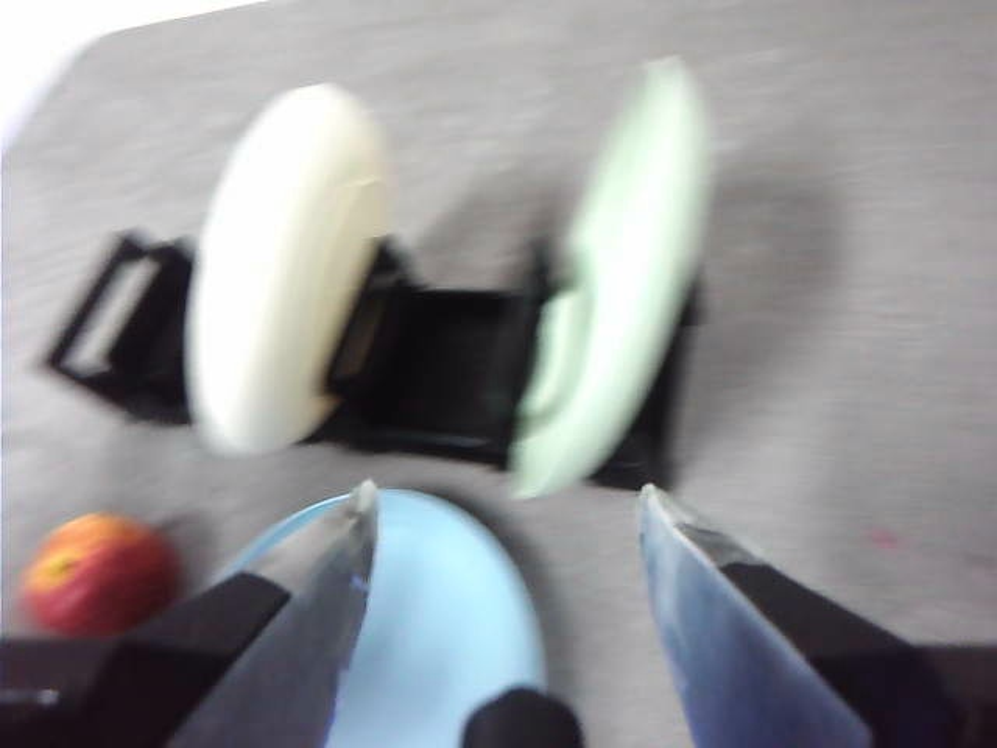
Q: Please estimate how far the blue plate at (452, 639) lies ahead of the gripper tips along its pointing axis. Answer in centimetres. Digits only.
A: 16.3
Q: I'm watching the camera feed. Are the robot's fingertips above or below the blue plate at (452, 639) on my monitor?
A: above
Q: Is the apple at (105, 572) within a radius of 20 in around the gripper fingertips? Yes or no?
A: yes
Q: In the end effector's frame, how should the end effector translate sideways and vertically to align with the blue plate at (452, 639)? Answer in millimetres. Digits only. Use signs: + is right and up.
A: [-28, -178]
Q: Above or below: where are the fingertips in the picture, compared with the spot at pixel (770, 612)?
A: above
